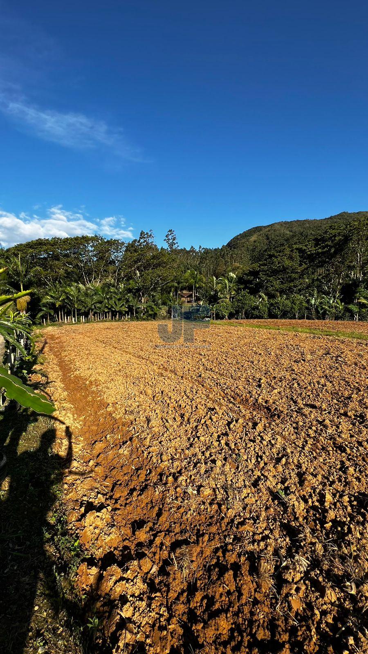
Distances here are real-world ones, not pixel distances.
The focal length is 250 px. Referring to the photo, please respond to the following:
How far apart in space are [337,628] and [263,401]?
351 cm

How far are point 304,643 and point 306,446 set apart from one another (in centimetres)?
226

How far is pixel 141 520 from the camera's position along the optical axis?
275 cm

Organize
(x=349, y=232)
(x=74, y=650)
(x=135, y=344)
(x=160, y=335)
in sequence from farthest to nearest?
(x=349, y=232)
(x=160, y=335)
(x=135, y=344)
(x=74, y=650)

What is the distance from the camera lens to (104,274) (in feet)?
95.1

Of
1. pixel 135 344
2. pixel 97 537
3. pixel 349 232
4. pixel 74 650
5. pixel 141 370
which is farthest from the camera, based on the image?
pixel 349 232

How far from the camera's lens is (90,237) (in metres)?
25.8

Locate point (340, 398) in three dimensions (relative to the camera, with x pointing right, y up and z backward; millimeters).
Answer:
(3301, -1502, -5270)

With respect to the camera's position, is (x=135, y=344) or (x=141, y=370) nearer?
(x=141, y=370)

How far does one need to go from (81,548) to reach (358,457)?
11.9 ft

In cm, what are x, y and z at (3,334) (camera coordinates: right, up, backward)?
(-176, -7, -245)

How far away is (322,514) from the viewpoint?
273 centimetres

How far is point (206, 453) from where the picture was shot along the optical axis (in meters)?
3.69

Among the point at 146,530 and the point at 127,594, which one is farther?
the point at 146,530

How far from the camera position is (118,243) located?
27.2 meters

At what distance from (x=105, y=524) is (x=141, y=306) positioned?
81.9ft

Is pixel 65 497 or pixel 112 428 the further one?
pixel 112 428

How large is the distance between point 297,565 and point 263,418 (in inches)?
94.3

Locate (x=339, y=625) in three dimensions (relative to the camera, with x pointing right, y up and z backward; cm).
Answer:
(117, -223, -187)

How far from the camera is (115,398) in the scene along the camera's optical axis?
18.0 ft

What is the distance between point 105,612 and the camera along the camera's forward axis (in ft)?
6.43

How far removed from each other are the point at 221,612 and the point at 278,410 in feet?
11.0

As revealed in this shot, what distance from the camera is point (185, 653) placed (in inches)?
69.2
